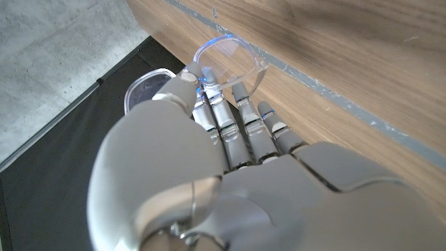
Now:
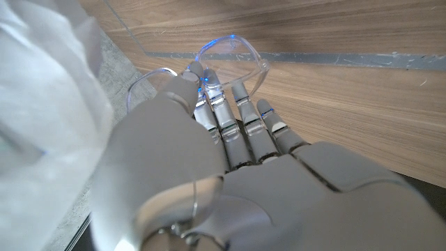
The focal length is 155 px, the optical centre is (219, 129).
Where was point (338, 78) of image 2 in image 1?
[287, 82]
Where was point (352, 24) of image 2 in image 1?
[302, 43]
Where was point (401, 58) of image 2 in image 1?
[324, 84]
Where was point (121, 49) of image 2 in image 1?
out of view
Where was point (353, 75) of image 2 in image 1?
[297, 84]
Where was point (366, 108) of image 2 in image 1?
[300, 113]
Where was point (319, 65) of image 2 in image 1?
[277, 65]
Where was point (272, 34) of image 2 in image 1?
[248, 21]
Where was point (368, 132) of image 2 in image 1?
[299, 133]
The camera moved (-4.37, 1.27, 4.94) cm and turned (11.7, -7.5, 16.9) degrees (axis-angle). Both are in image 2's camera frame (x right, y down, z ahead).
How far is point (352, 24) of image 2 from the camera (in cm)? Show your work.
Match in image 1: (302, 43)
Lens distortion: small, but non-square pixels can throw off triangulation
Depth by eye ≈ 19.8 cm
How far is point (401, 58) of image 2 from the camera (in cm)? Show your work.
Match in image 1: (324, 84)
Lens distortion: small, but non-square pixels can throw off triangulation
Depth by eye ≈ 19.8 cm
